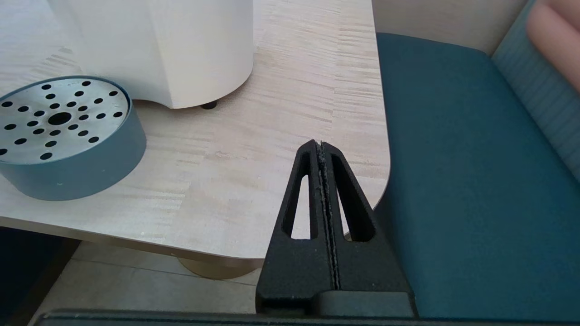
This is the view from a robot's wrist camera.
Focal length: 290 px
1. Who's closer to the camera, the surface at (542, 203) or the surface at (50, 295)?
the surface at (542, 203)
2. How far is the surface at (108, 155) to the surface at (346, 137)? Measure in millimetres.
234 millimetres
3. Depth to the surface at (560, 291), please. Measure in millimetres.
517 millimetres
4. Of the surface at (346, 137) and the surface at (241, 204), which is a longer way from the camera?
the surface at (346, 137)
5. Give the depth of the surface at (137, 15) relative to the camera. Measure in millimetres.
251 millimetres
